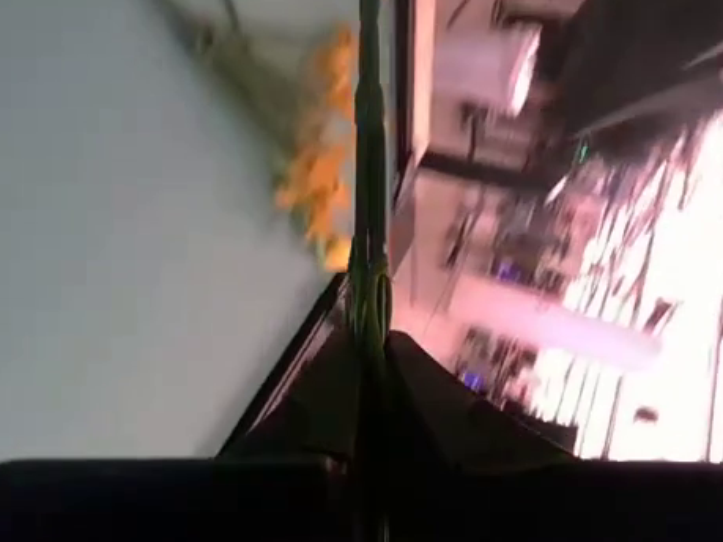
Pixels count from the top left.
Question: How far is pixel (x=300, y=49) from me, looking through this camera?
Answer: Around 365 millimetres.

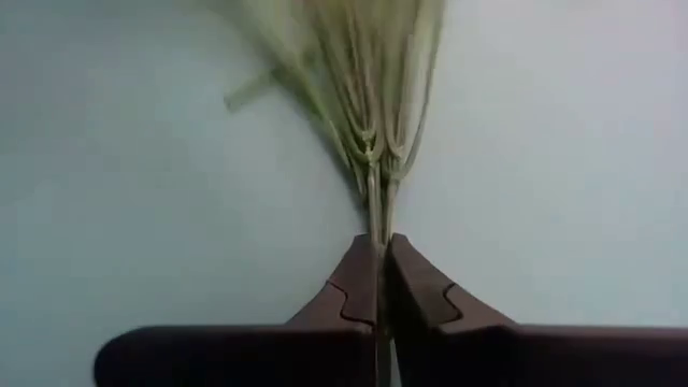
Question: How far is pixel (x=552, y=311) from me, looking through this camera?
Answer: Around 106 millimetres.

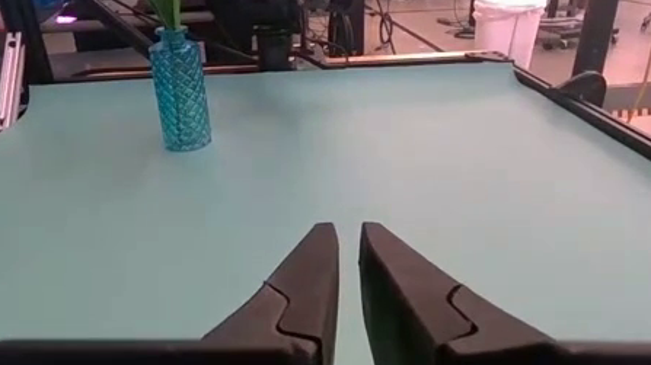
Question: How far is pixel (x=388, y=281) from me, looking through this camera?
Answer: Around 83 millimetres.

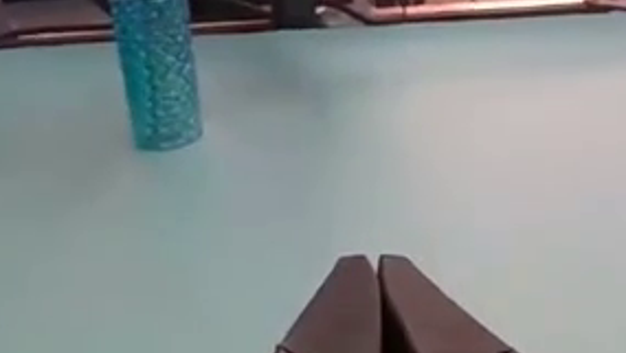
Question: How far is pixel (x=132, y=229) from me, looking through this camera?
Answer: Around 407 millimetres.

